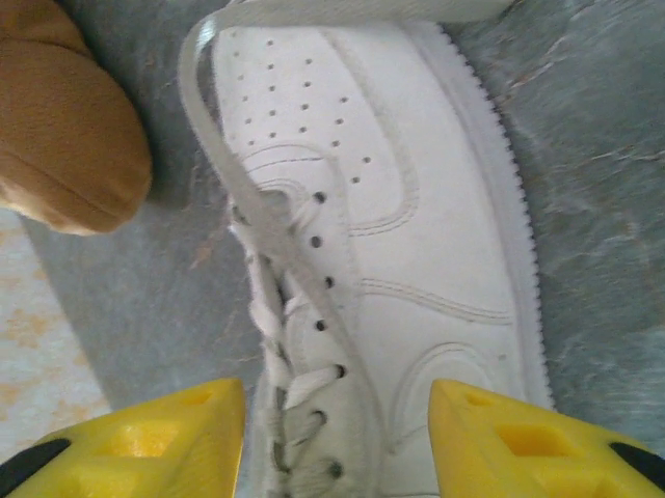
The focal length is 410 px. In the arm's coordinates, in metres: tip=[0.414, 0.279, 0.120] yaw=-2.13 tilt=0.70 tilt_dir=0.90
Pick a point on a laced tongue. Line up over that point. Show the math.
Laced tongue: pixel (296, 363)
Where the gripper would land: (424, 323)
Offset right in the image ~ -0.026 m
Offset up in the image ~ -0.011 m
Image right, in the arm's axes = (cos(yaw), sin(yaw)) = (cos(-2.13), sin(-2.13)) = (-0.531, -0.848)
Image up, in the arm's axes = (-sin(yaw), cos(yaw)) = (0.848, -0.531)
Move = offset right * image right + offset up * image up = -0.026 * (-0.531, -0.848) + (-0.011) * (0.848, -0.531) = (0.004, 0.028) m
Target = tip + move = (0.414, 0.279) + (0.004, 0.028) = (0.418, 0.307) m
Distance to move = sqrt(0.004**2 + 0.028**2) = 0.028 m
Lined up already (within 0.02 m)? 0.028 >= 0.02, so no
